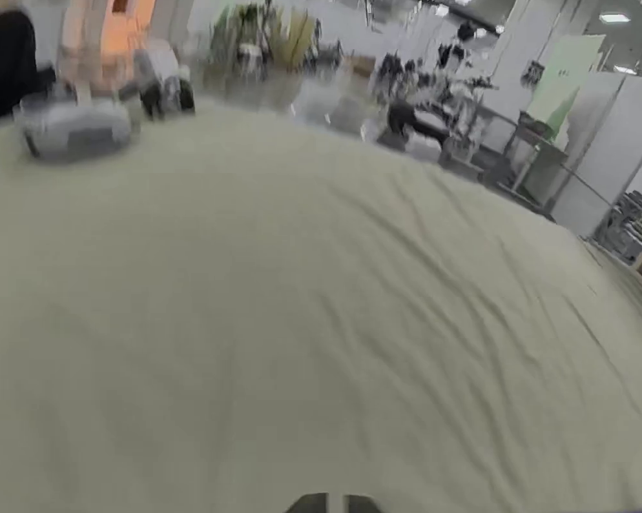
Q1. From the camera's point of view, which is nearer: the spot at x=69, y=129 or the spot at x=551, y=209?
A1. The spot at x=69, y=129.

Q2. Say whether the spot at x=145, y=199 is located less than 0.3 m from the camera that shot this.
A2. No.

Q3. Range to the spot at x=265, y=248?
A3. 0.394 m.

